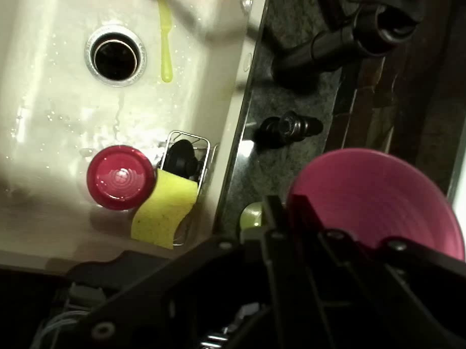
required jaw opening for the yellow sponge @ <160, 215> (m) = 0.07
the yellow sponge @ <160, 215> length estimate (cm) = 11
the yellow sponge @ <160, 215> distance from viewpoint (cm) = 58
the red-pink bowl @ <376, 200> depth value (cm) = 18
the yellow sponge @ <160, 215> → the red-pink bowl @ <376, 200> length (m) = 0.44
